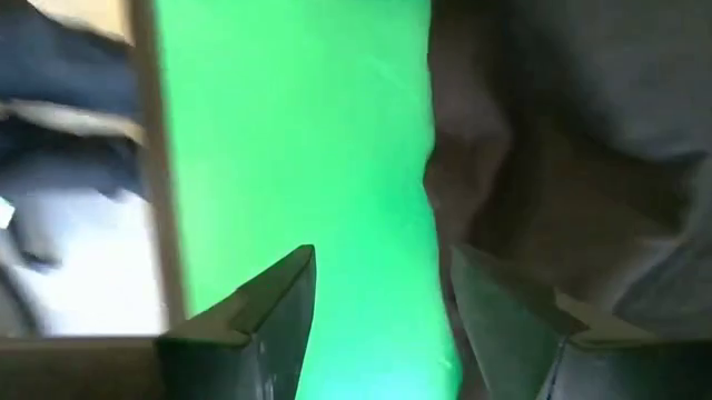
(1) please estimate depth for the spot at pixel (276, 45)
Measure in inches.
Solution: Approx. 7.5 inches.
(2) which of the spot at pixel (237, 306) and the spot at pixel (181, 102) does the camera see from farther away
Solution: The spot at pixel (181, 102).
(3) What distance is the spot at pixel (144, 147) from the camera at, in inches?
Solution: Approx. 8.6 inches.
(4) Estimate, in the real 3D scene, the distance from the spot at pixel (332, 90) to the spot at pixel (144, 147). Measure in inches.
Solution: Approx. 4.8 inches.
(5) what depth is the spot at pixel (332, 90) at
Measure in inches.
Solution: Approx. 7.3 inches.
